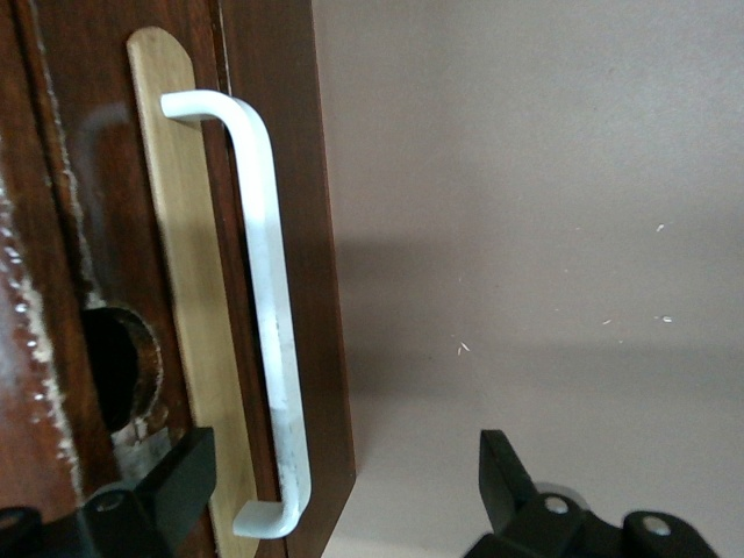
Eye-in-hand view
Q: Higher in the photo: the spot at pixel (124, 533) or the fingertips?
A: The fingertips
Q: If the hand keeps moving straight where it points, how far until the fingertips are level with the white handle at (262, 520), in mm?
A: About 9 millimetres
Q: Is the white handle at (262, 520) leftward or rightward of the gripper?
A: Left
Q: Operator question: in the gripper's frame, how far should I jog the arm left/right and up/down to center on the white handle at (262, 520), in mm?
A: Left 34 millimetres, down 31 millimetres
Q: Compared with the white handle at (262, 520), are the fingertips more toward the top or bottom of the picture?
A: Top
